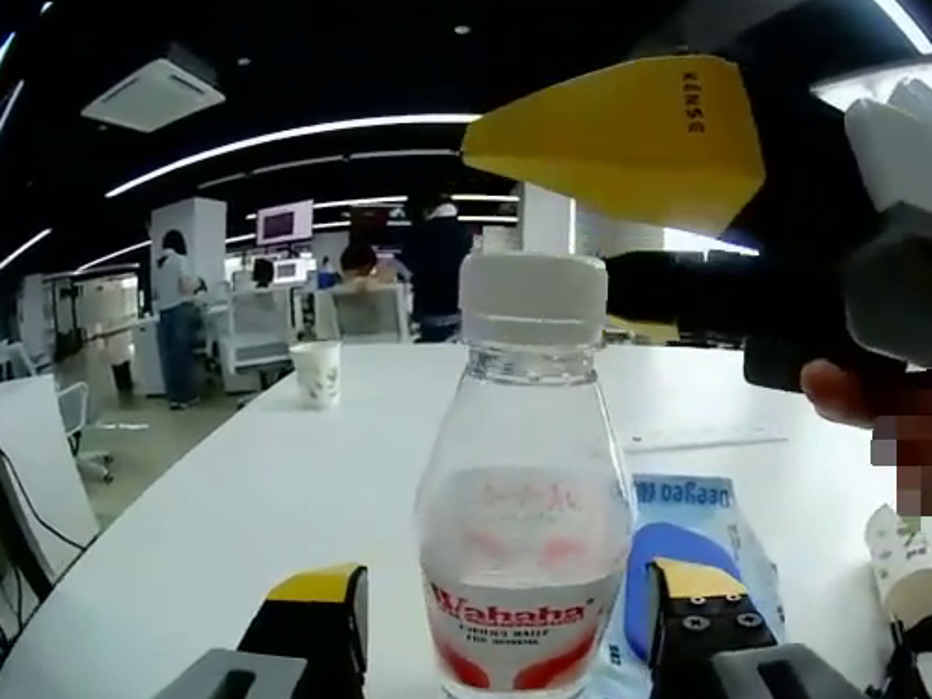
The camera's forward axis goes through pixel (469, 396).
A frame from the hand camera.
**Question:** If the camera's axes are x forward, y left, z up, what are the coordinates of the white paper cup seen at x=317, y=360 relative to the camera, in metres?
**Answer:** (0.478, 0.230, 0.053)

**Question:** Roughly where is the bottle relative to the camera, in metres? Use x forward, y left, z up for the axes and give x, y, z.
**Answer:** (0.077, -0.006, -0.020)

